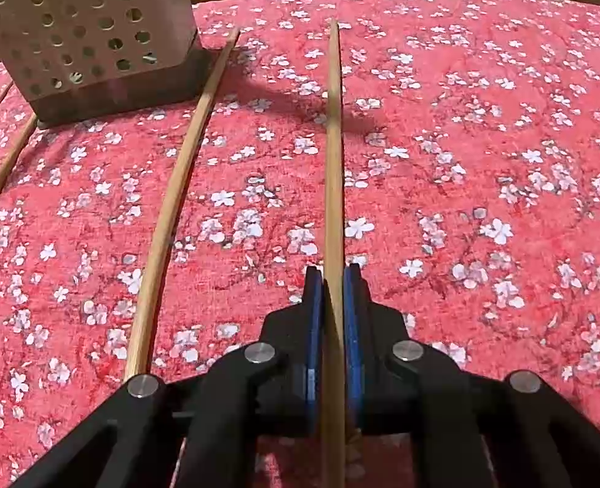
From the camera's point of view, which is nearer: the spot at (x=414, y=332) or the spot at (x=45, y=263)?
the spot at (x=414, y=332)
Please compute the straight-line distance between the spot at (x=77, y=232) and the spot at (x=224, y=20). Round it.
about 0.20 m
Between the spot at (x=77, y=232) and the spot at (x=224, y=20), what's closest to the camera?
the spot at (x=77, y=232)
